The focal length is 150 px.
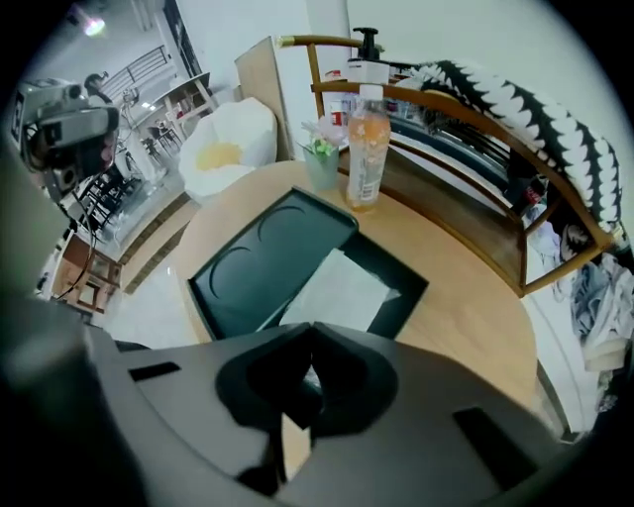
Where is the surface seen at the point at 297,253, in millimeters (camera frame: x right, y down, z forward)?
(-24, 2, 211)

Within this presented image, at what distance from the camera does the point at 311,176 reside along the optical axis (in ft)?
1.152

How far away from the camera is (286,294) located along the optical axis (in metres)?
0.185

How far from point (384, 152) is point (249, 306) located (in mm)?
303

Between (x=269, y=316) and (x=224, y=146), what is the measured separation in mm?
1412

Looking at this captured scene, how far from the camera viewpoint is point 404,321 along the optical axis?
16.0 cm

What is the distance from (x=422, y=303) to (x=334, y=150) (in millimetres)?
331

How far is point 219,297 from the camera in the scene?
0.191m

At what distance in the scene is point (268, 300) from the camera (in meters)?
0.184

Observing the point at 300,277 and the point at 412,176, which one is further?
the point at 412,176

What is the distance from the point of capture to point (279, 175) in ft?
1.435

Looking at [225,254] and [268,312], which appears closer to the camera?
[268,312]

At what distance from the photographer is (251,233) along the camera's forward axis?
23.8 centimetres

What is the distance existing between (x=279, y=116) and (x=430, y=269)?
3.981ft

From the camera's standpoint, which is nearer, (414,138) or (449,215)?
(449,215)

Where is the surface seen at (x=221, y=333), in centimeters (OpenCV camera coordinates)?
(-12.3, 10.8, 16.5)

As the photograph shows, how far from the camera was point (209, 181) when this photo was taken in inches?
33.35
